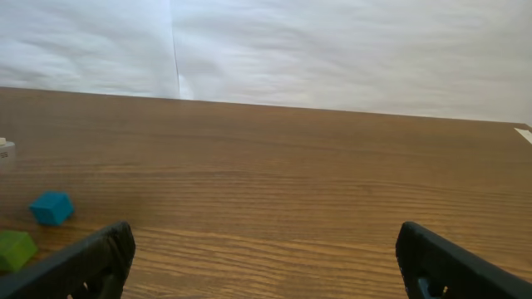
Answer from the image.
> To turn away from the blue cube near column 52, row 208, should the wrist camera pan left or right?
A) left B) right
B)
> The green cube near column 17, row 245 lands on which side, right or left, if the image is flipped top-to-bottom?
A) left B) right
A)
